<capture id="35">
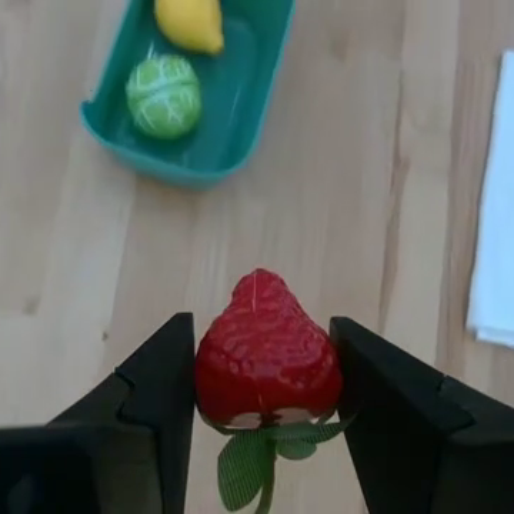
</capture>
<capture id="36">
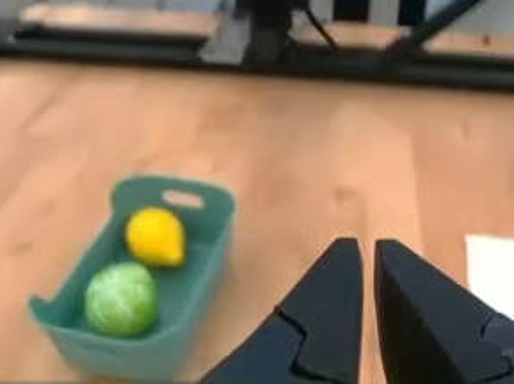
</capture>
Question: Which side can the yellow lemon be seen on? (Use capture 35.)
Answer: left

